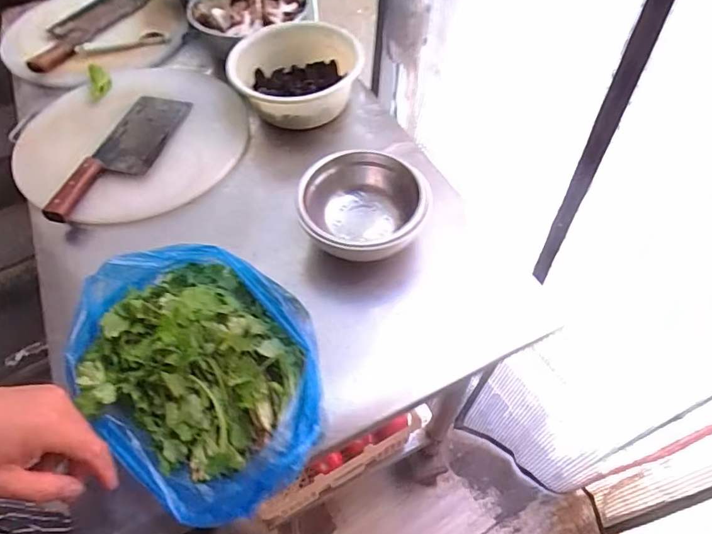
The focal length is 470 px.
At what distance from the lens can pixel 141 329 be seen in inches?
20.88

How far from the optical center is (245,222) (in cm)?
70.4

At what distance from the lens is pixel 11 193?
1392 millimetres

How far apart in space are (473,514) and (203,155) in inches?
44.53

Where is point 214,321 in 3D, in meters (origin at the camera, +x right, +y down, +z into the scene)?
(-0.152, 0.058, 0.507)

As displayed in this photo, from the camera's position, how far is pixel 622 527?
1080 mm

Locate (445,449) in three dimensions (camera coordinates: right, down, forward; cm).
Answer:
(25.1, 51.0, 130.2)

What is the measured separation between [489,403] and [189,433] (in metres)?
1.064

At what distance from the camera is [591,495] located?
1.216 metres

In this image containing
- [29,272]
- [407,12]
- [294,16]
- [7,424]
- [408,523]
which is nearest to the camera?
[7,424]

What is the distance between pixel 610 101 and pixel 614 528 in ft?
3.302

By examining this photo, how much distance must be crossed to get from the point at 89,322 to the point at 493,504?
1158mm

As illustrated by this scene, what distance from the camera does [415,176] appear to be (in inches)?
25.16

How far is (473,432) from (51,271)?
3.684ft

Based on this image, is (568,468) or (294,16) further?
(568,468)

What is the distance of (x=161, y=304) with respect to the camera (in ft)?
1.725

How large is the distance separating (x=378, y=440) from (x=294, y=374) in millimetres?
520

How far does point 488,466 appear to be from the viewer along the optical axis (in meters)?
1.314

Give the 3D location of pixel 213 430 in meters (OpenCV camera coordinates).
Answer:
(-0.145, 0.166, 0.482)

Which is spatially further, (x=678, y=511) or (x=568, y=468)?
(x=568, y=468)

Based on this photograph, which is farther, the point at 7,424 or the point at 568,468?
the point at 568,468

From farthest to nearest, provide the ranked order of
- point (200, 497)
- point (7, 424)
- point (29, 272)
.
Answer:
point (29, 272)
point (200, 497)
point (7, 424)

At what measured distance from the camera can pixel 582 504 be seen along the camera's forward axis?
1.255 meters
